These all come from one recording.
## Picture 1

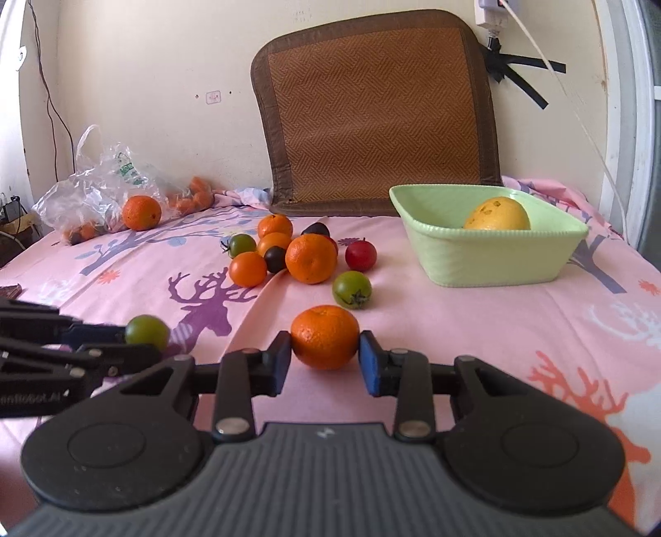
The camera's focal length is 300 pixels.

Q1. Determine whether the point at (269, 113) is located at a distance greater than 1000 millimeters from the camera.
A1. Nope.

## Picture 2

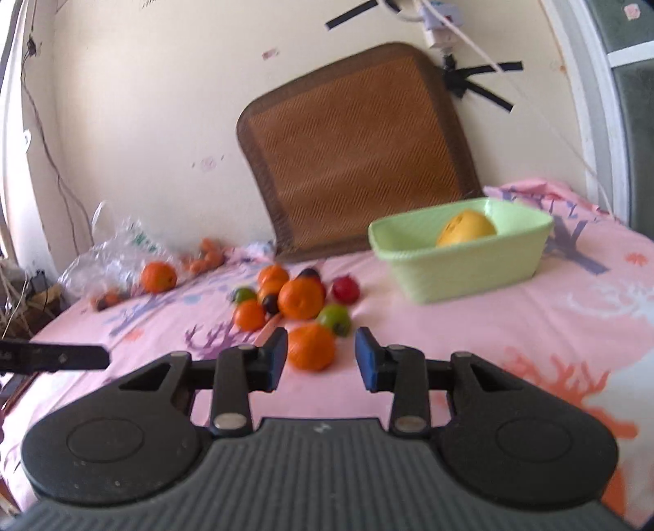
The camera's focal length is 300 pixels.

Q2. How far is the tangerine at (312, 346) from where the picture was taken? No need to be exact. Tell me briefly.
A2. Somewhere near 209 millimeters.

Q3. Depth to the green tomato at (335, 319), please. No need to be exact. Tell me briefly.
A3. 243 millimeters, roughly.

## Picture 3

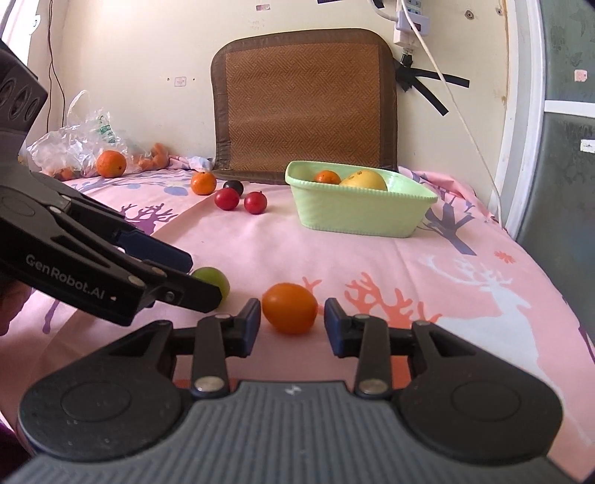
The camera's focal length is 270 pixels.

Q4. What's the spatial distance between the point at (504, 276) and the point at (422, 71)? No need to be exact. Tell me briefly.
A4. Estimated: 447 millimeters.

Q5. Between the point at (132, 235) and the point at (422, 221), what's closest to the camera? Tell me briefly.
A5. Going with the point at (132, 235).

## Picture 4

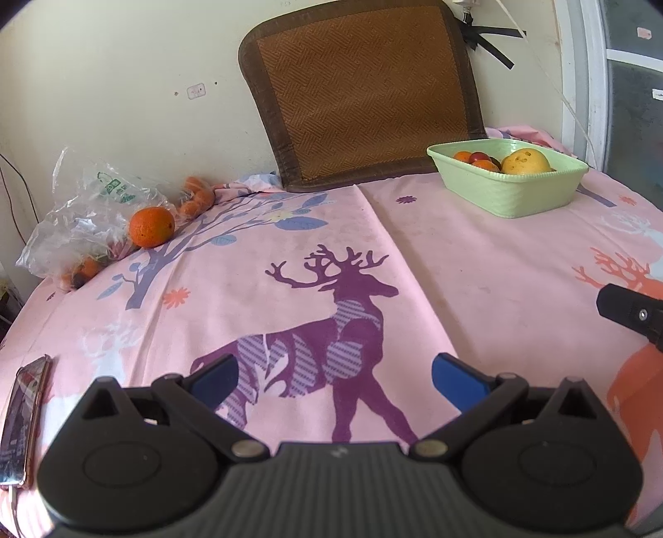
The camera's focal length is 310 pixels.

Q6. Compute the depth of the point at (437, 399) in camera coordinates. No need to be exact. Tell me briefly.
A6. Roughly 159 millimeters from the viewpoint.

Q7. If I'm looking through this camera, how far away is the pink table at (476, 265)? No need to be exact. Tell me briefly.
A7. Looks like 242 millimeters.

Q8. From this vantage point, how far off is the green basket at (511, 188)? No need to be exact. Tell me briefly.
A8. 260 millimeters or so.

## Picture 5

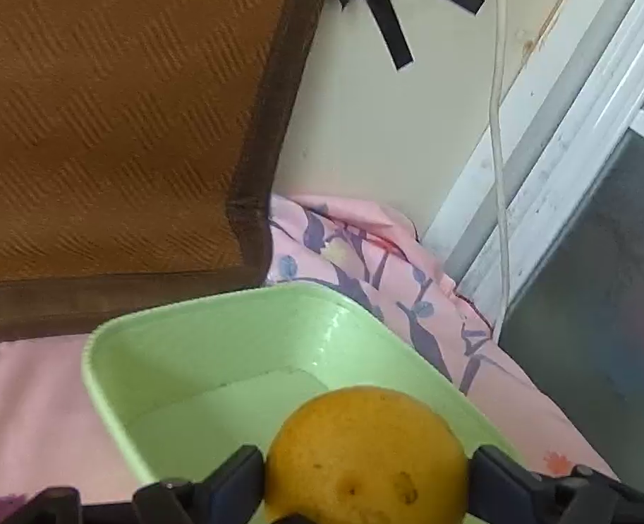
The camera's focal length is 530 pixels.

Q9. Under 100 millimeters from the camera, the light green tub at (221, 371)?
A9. Nope.

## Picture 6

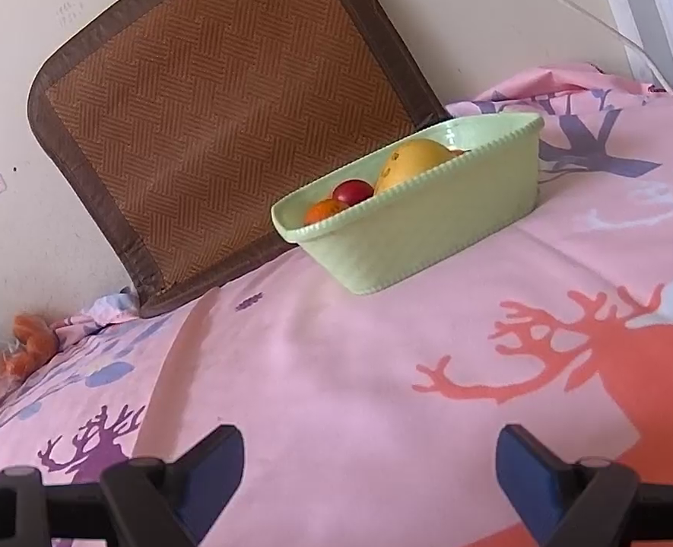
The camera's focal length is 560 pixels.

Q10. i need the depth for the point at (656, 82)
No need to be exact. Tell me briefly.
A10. Looks like 556 millimeters.

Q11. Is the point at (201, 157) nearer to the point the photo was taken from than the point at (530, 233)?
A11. Nope.

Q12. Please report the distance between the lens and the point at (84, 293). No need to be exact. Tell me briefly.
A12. Depth: 660 millimeters.

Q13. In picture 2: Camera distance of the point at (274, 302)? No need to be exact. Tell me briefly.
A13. The camera is 306 millimeters from the point at (274, 302).

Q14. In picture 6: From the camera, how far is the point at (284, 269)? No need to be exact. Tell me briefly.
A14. Roughly 472 millimeters from the viewpoint.

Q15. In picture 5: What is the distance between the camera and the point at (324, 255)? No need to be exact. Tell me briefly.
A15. 442 millimeters, roughly.

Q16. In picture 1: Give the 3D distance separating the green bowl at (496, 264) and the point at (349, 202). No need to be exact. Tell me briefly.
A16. Just about 284 millimeters.

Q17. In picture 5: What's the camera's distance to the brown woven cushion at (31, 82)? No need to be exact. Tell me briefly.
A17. The camera is 265 millimeters from the brown woven cushion at (31, 82).

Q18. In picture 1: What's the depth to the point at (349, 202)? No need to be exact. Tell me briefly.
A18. 462 millimeters or so.

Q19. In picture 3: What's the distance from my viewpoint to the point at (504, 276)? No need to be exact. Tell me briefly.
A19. Close to 229 millimeters.

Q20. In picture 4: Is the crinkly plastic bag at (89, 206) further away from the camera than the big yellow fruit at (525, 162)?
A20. Yep.

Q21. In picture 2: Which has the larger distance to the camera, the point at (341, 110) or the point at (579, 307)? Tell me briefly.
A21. The point at (341, 110), by depth.

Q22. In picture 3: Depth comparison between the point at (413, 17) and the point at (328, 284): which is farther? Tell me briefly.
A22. The point at (413, 17) is more distant.

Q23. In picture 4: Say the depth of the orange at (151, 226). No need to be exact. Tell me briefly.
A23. Estimated at 387 millimeters.

